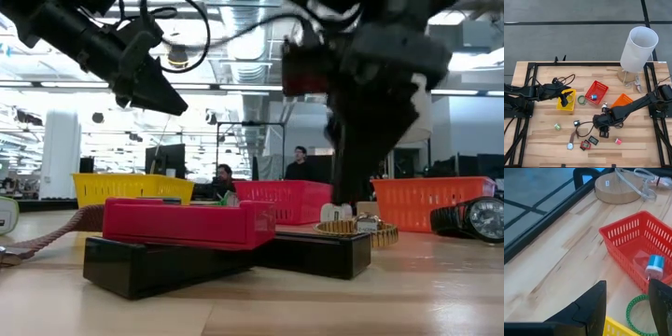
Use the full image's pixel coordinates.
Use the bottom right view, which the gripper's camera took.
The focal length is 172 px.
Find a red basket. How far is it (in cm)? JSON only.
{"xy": [652, 246], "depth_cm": 35.7}
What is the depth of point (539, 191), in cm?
240.3
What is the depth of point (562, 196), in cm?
227.4
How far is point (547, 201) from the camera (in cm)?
221.4
